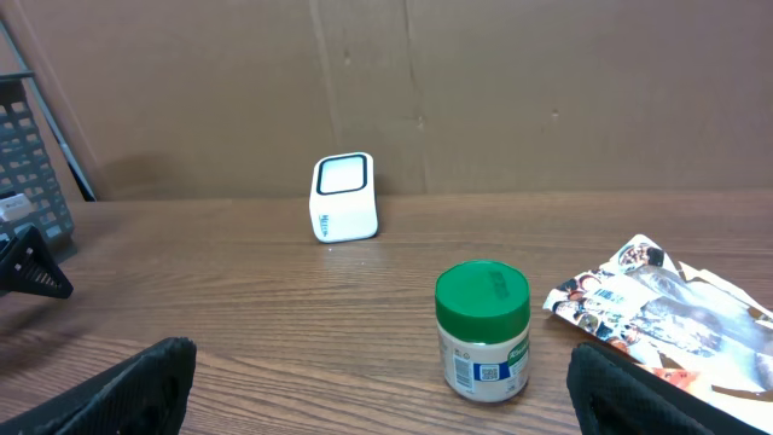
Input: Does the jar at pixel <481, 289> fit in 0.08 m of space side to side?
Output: yep
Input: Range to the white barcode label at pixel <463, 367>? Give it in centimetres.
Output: Its depth is about 27.3 cm.
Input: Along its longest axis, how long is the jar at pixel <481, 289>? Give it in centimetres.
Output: That's around 10.1 cm.
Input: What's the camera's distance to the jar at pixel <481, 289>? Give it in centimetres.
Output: Around 27.4 cm.
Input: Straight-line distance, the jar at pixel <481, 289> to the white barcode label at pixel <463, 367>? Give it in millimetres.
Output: 56 mm or so.
